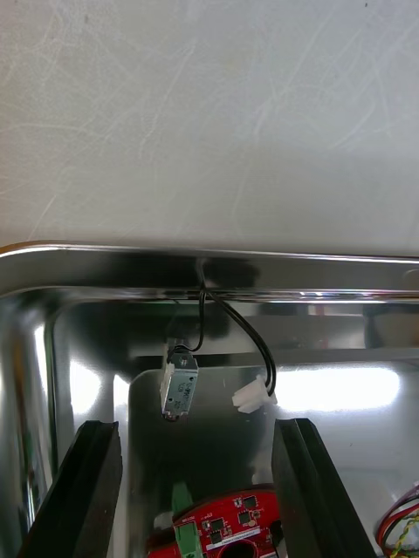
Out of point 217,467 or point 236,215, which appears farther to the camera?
point 217,467

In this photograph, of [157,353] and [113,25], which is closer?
[113,25]

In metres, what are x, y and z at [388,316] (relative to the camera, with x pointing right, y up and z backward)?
(0.082, -0.020, -0.149)

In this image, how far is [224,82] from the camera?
10.7 cm

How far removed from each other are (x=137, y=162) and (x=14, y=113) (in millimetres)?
38

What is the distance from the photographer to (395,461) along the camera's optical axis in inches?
7.27

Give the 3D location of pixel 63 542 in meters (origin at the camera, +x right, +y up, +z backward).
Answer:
(-0.027, -0.053, -0.067)

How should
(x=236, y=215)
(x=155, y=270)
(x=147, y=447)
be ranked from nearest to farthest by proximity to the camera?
(x=155, y=270) → (x=236, y=215) → (x=147, y=447)

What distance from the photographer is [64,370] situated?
0.129 m

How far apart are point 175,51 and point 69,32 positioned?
3.0 centimetres

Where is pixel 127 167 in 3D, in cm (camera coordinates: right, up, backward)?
(-2.4, 3.3, -11.0)

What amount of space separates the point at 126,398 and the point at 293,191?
0.340 ft

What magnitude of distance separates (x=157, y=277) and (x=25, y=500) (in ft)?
0.359

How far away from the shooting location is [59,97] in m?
0.101

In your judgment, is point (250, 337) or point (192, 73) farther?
point (250, 337)

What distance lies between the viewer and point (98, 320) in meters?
0.125

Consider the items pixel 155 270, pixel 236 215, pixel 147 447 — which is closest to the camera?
pixel 155 270

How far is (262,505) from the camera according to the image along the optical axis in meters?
0.169

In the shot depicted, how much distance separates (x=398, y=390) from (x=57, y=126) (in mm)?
184

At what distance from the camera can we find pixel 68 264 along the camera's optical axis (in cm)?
8.7

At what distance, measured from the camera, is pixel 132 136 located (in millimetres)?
108

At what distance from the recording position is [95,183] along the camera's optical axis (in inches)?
4.35

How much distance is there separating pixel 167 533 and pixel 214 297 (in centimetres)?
12.9
